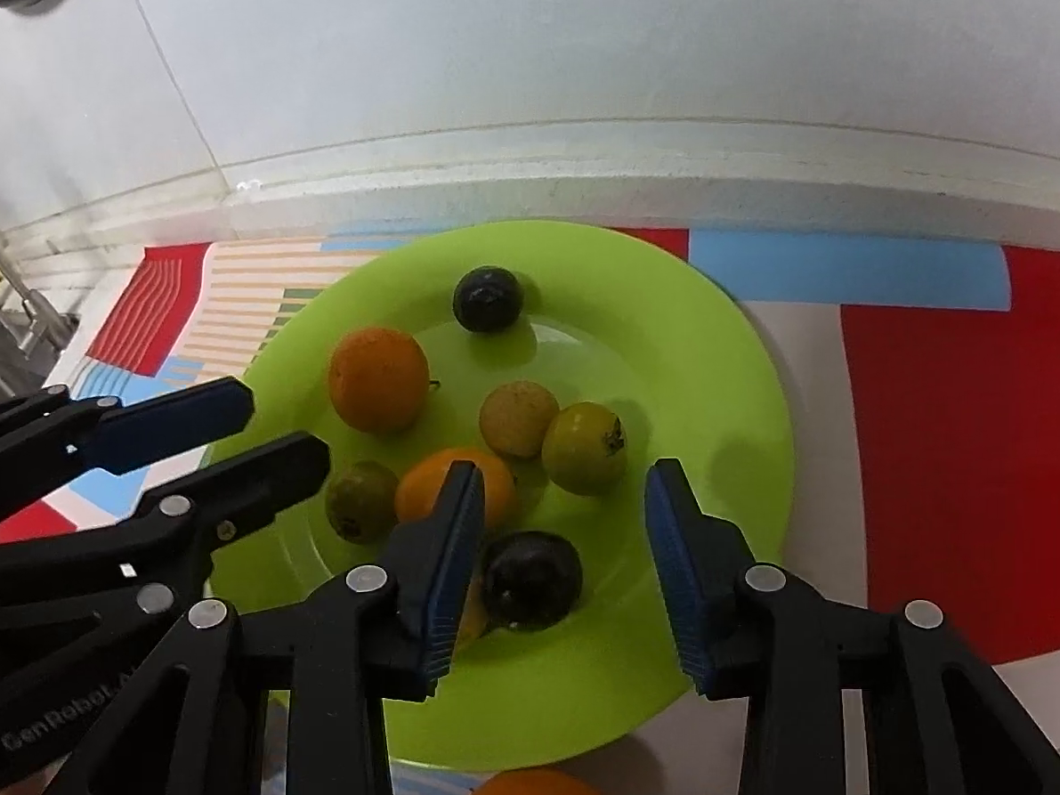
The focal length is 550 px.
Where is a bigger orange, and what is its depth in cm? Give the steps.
Location: (376, 368)
Endpoints: (378, 327), (378, 434)
Size in the image = 434 − 327 = 107 px
Real size ≈ 3.9 cm
Depth = focal length × real size ÷ size in the image = 550 × 3.9 ÷ 107 = 20.0 cm
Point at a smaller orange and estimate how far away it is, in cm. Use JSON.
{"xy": [420, 488], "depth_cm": 15.7}
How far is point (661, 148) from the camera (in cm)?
22.6
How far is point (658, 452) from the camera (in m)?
0.178
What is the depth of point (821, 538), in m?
0.156
